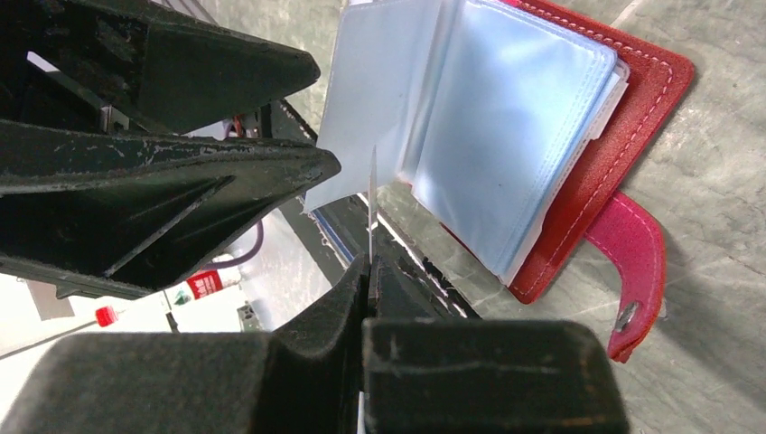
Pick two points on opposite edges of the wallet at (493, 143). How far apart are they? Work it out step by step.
True span: about 11.0 cm
Edges: (330, 76), (634, 202)
Span in the image = sqrt((634 - 330)^2 + (202 - 76)^2) = 329 px
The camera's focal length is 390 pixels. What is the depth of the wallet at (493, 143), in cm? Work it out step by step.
Distance = focal length * true span / span in the image = 390 * 11.0 / 329 = 13.0 cm
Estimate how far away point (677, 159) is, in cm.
10.9
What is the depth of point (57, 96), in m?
0.135
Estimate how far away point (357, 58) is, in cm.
14.1
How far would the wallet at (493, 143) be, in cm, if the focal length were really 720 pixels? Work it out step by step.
Distance = focal length * true span / span in the image = 720 * 11.0 / 329 = 24.1 cm
